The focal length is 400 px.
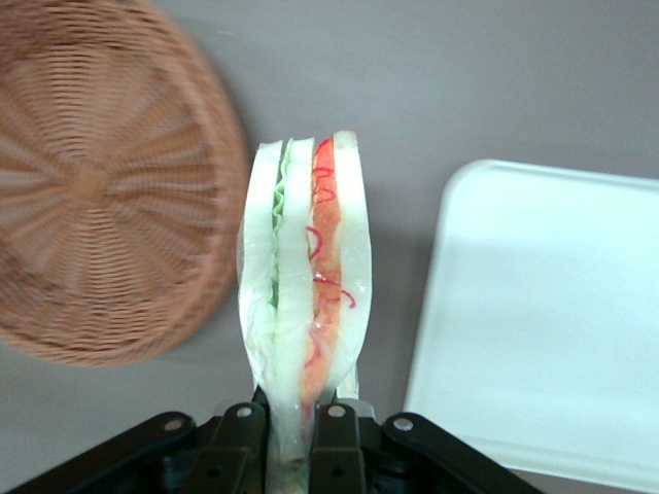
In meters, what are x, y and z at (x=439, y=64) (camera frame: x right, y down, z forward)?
(0.081, -0.142, 0.300)

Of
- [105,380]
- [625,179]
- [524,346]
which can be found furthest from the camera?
[105,380]

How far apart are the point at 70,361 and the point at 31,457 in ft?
0.627

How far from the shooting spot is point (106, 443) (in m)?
0.101

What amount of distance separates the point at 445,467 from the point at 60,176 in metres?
0.369

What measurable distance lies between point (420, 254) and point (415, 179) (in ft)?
0.204

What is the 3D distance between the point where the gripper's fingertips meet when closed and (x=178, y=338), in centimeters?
18.2

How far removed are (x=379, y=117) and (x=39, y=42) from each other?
267mm

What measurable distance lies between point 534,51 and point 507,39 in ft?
0.074

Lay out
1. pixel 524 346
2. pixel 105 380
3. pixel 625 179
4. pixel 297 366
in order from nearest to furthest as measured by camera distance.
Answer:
pixel 297 366, pixel 625 179, pixel 524 346, pixel 105 380

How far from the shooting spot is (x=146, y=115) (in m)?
0.314

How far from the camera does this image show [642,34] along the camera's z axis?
0.932ft

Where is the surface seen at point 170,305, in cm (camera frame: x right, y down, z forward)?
(-13.5, 4.4, 33.1)

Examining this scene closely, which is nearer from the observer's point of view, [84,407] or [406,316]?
[406,316]

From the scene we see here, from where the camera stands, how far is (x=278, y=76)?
312mm

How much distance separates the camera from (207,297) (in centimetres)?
29.9

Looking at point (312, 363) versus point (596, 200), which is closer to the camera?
point (312, 363)

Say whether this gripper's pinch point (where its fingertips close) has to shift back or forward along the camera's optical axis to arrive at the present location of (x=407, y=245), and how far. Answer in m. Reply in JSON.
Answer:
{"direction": "forward", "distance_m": 0.170}

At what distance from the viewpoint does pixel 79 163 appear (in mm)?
329

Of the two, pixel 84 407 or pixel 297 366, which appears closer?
pixel 297 366

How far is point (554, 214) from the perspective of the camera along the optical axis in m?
0.316

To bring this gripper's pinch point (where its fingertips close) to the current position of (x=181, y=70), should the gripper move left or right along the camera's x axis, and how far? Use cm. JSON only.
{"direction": "left", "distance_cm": 8.9}

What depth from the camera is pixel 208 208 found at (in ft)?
1.066

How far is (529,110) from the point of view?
302 millimetres

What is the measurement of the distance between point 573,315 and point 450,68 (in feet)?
0.738

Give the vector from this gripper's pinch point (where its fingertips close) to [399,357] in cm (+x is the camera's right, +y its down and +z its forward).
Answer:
(7.2, 4.2, 19.3)

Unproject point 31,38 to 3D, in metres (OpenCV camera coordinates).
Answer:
(-0.228, -0.162, 0.303)
